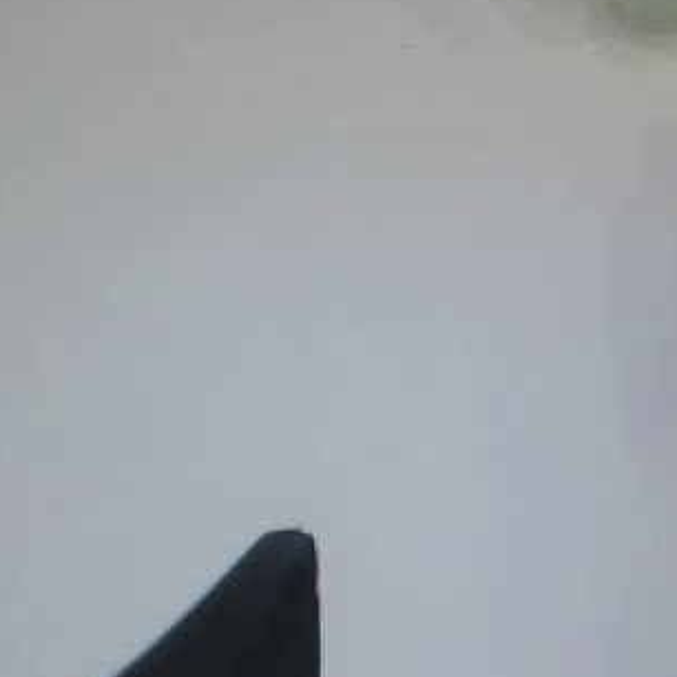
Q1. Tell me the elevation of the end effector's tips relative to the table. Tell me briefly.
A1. I'd estimate 22 cm.

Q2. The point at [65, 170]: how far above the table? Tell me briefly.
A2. Its height is 0 cm.

